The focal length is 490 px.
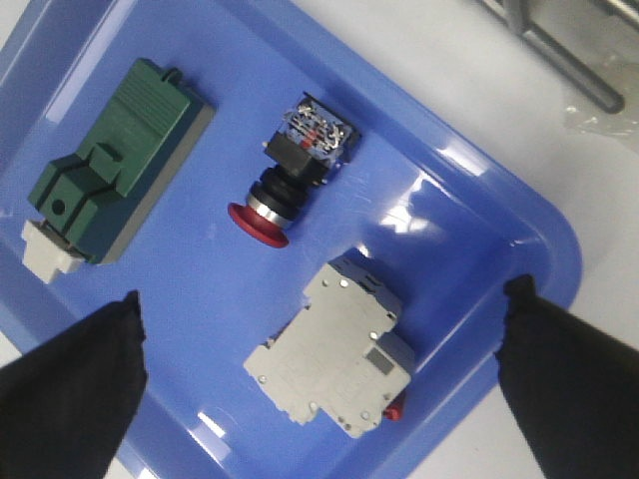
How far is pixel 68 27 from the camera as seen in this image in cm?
30.3

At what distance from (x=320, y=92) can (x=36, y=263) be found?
190 mm

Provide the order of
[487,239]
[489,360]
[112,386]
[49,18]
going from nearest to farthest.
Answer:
[112,386]
[489,360]
[487,239]
[49,18]

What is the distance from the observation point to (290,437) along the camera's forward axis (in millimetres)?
286

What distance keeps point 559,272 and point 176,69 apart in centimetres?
22.1

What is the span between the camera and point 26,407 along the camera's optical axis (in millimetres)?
66

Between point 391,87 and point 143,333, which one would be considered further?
point 391,87

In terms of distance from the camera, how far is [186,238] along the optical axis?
0.984 feet

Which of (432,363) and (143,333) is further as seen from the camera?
(432,363)

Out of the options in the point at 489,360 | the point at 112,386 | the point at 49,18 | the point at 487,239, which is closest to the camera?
the point at 112,386

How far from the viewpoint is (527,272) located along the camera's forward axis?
23.9 centimetres

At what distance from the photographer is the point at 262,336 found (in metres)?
0.288

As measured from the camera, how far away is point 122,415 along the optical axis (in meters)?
0.093

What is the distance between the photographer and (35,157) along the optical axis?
0.328 metres

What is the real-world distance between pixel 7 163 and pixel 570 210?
34.6cm

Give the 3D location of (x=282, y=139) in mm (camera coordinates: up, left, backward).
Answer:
(40, 20, -250)

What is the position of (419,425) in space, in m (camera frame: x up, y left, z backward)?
(-0.101, -0.048, -0.238)

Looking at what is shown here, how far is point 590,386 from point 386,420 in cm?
20.2

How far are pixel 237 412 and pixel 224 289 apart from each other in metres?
0.074

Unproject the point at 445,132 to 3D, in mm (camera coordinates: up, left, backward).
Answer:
(40, -59, -229)

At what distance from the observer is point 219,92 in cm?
29.1

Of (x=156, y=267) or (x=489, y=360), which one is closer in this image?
(x=489, y=360)

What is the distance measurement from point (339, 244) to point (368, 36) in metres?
0.117
